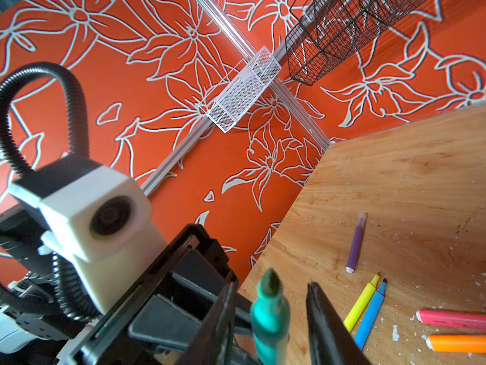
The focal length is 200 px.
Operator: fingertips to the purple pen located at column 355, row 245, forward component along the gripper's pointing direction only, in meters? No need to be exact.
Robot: 0.27 meters
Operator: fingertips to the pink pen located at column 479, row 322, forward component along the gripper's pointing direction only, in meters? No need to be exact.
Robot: 0.08 meters
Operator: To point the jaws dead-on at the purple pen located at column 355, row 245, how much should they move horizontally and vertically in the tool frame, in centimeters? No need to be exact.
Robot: 18 centimeters right / 23 centimeters down
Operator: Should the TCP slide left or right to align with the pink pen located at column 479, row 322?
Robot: Right
